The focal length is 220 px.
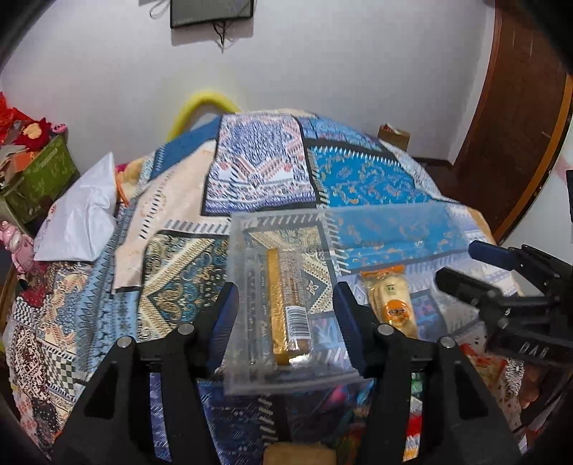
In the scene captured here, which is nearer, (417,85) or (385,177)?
(385,177)

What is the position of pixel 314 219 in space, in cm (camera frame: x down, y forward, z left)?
(-1.6, 29.7, -3.6)

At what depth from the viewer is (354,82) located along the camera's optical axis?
1.058 metres

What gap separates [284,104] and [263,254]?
1135 millimetres

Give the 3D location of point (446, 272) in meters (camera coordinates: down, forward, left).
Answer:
(0.029, 0.121, -0.109)

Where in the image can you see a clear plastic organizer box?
[247, 286]

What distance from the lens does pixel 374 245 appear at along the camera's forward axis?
270mm

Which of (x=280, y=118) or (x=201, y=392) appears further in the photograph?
(x=280, y=118)

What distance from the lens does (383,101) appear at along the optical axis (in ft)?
3.862

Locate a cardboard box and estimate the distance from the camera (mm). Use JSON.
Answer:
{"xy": [394, 136], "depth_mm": 1074}

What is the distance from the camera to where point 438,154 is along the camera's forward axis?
1628 millimetres

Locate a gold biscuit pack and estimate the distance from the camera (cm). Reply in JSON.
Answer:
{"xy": [288, 304], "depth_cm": 19.0}

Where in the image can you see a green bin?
[39,179]

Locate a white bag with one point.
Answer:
(81, 215)

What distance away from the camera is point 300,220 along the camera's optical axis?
29.5 cm

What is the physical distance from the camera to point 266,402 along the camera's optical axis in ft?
0.521

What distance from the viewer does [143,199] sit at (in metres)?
0.340

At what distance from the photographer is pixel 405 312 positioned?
0.188 m

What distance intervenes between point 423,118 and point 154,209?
1.828 meters

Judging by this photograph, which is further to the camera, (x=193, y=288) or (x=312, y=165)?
(x=312, y=165)

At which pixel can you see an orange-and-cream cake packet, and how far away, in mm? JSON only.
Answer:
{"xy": [392, 300], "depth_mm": 198}

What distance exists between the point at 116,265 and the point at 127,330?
0.322 feet

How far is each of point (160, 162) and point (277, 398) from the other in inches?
21.12
